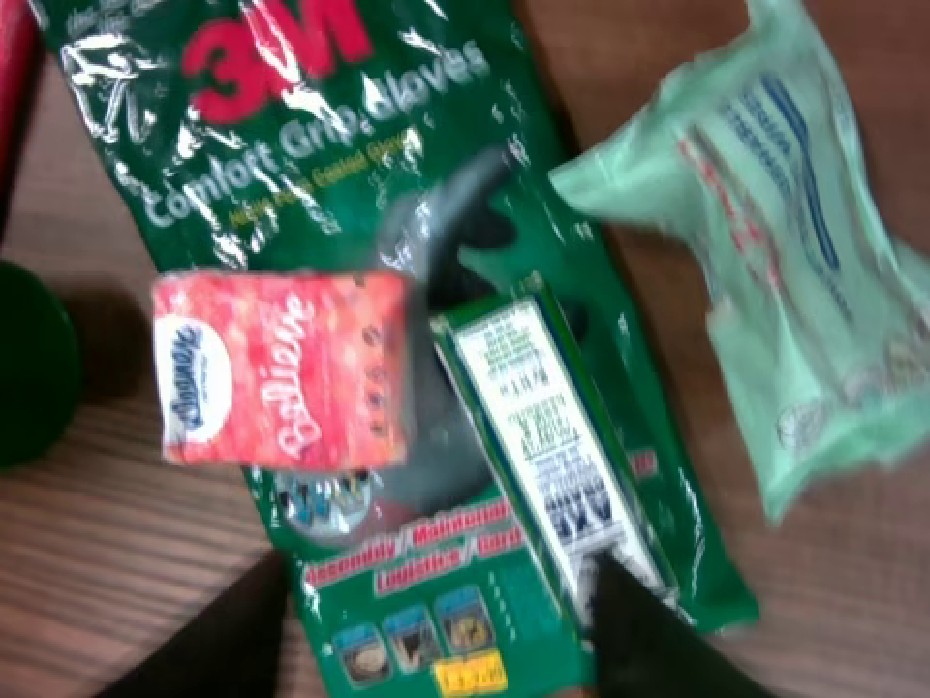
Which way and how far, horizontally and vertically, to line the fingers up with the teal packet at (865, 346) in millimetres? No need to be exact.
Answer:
Right: 99 millimeters / up: 11 millimeters
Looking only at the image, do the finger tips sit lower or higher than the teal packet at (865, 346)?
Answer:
Lower
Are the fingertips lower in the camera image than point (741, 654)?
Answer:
No
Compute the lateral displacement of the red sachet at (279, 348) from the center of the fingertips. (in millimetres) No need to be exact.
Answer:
Left: 44 millimeters
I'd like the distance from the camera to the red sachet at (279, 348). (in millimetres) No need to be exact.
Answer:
~172 millimeters
